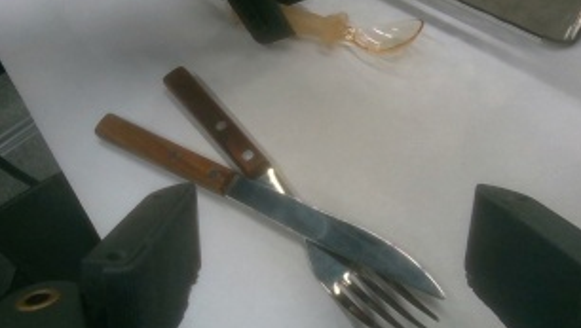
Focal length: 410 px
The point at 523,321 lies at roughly 7.8 centimeters from the camera.
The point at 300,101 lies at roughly 23.4 centimeters from the camera.
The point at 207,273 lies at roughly 18.6 centimeters from the camera.
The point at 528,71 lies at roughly 21.7 centimeters from the camera.
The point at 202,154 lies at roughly 22.5 centimeters from the camera.
